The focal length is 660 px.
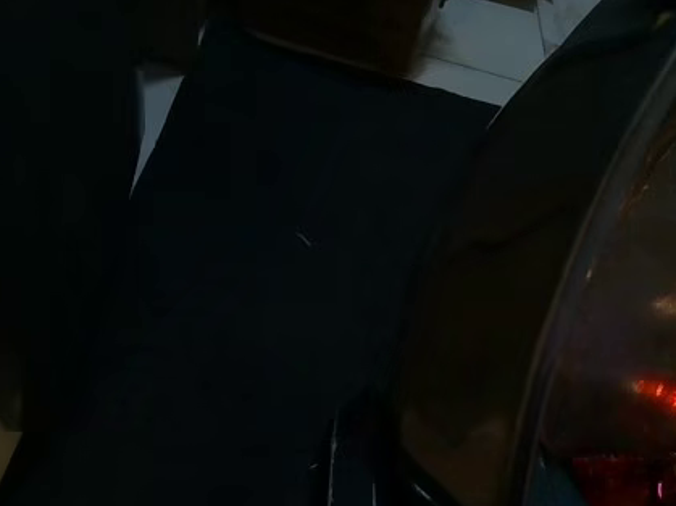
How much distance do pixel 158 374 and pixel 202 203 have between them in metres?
0.28

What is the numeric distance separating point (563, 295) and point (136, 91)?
950 millimetres

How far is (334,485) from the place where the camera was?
2.93 inches

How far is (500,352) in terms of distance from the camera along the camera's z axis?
0.07 m

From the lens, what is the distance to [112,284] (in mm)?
876

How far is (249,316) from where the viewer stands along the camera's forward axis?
0.88m

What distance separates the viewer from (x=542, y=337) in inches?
2.53

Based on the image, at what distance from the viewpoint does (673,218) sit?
14.2 centimetres

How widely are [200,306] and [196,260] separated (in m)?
0.08

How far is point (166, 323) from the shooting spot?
85.6cm

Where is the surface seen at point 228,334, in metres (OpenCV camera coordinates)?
(-0.145, 0.109, 0.859)

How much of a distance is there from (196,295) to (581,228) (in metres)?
0.85

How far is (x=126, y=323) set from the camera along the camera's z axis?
2.777 feet

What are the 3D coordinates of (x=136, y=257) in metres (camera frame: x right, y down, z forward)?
(-0.279, 0.007, 0.909)

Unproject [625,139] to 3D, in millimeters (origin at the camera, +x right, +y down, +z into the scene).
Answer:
(28, -11, 64)

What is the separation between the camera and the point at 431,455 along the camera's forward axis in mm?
74

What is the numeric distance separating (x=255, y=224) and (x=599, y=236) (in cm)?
92.9

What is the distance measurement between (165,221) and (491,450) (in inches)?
36.49
